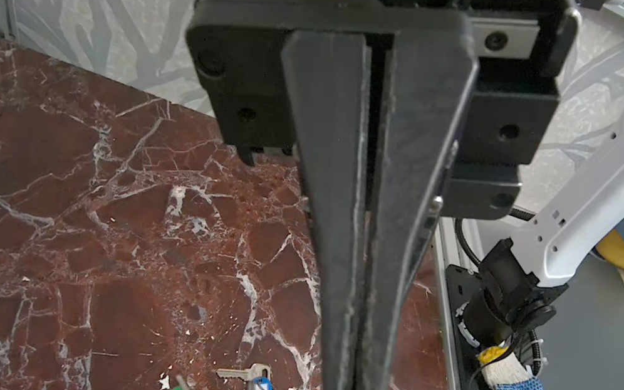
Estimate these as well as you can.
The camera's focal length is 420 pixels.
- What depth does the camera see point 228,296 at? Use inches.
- 19.1 in
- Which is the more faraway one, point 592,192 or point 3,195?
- Point 3,195
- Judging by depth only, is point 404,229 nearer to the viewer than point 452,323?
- Yes
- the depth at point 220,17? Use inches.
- 4.2 in
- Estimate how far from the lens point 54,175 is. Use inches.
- 20.8 in
